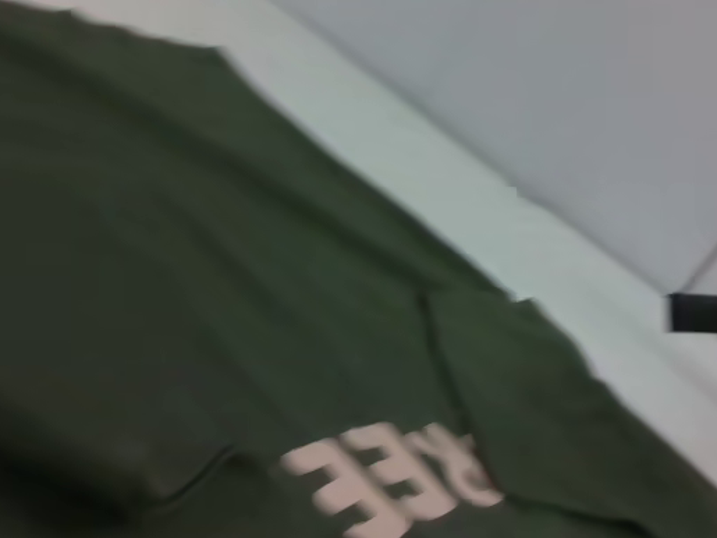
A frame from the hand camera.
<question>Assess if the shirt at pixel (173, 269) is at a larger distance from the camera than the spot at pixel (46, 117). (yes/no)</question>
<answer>no</answer>
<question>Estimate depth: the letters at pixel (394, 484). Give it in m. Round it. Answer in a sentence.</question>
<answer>It's about 0.37 m away.</answer>
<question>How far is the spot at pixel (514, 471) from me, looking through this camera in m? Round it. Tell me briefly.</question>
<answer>Maybe 0.43 m.</answer>
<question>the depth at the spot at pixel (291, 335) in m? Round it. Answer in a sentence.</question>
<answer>That's 0.43 m.</answer>
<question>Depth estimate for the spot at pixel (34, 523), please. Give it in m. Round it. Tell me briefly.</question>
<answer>Somewhere near 0.25 m.</answer>
